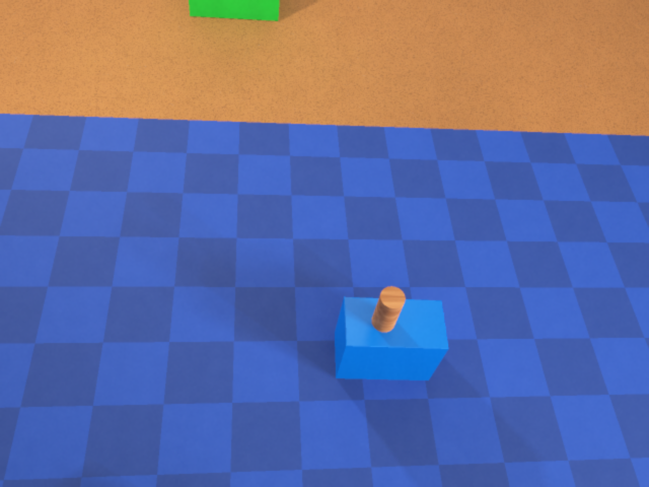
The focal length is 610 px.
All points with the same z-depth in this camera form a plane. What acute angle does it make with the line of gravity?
roughly 55°
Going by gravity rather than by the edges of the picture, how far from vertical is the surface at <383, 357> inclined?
roughly 0°
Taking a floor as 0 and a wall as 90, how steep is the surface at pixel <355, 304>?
roughly 0°
